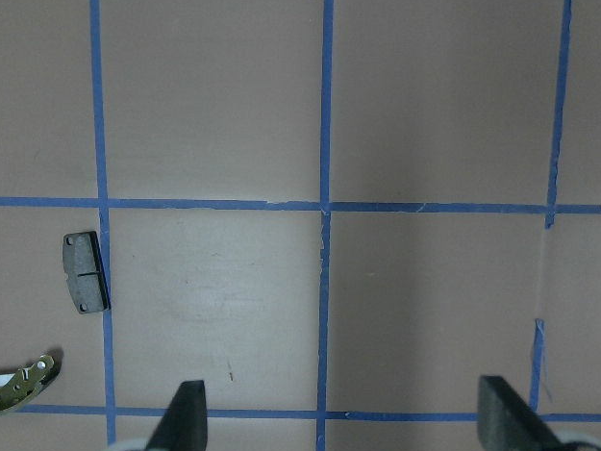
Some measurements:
Question: How far back from the lens is the spot at (212, 398)? Give it in centimetres. Round it. Tell me briefly.
Answer: Maybe 51 cm.

Question: camera to the spot at (131, 429) distance pls
Give it in centimetres. Round it. Tell me briefly.
Answer: Maybe 52 cm.

Question: quick q: the spot at (286, 163) under 20 cm from the cam?
Answer: No.

Question: From the camera, how far is the spot at (441, 283)? Give it in centimetres. Round it. Tell me briefly.
Answer: Depth: 49 cm.

Question: How far away from the viewer does the spot at (350, 373) sit? Give it in centimetres. Round it. Tell me briefly.
Answer: That's 50 cm.

Question: Estimate how far the spot at (491, 252) lies from the spot at (286, 163) in the physical scene. Give it in centimetres. Round it. Tell me briefly.
Answer: About 24 cm.

